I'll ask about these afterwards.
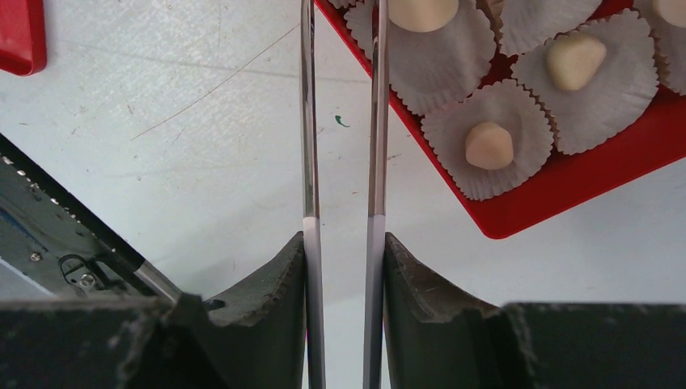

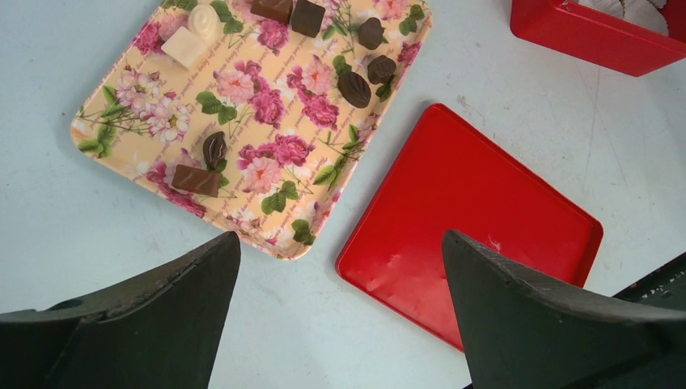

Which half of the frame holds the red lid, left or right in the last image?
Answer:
right
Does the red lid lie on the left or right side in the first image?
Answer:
left
